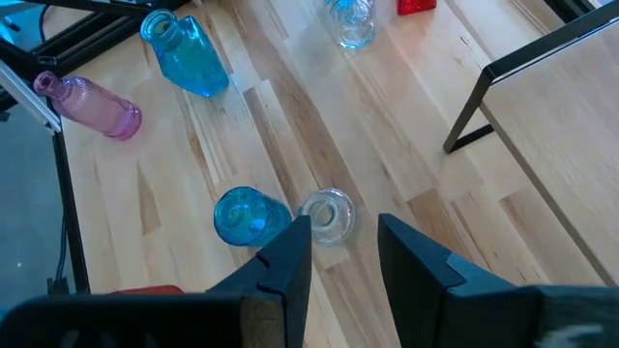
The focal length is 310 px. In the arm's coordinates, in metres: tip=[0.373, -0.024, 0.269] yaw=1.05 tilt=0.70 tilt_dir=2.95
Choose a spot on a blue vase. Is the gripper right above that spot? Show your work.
Blue vase: at (246, 215)
Going straight down, the gripper lands at: (387, 257)
Offset right in the image ~ -0.132 m
Offset up in the image ~ 0.039 m
Image right, in the arm's axes = (cos(yaw), sin(yaw)) = (cos(1.05), sin(1.05)) = (0.498, 0.867)
Image up, in the arm's axes = (-sin(yaw), cos(yaw)) = (-0.867, 0.498)
Move = offset right * image right + offset up * image up = -0.132 * (0.498, 0.867) + 0.039 * (-0.867, 0.498) = (-0.100, -0.095) m
New position = tip + move = (0.373, -0.024) + (-0.100, -0.095) = (0.273, -0.119) m
Length of the move = sqrt((-0.100)**2 + (-0.095)**2) = 0.138 m
Lined up (within 0.02 m)? 0.138 >= 0.02, so no
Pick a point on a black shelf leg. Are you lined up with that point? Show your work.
Black shelf leg: at (464, 115)
Going straight down, the gripper lands at: (387, 257)
Offset right in the image ~ 0.080 m
Offset up in the image ~ 0.116 m
Image right, in the arm's axes = (cos(yaw), sin(yaw)) = (cos(1.05), sin(1.05)) = (0.498, 0.867)
Image up, in the arm's axes = (-sin(yaw), cos(yaw)) = (-0.867, 0.498)
Move = offset right * image right + offset up * image up = 0.080 * (0.498, 0.867) + 0.116 * (-0.867, 0.498) = (-0.061, 0.127) m
New position = tip + move = (0.373, -0.024) + (-0.061, 0.127) = (0.312, 0.103) m
Length of the move = sqrt((-0.061)**2 + 0.127**2) = 0.141 m
Lined up (within 0.02 m)? 0.141 >= 0.02, so no
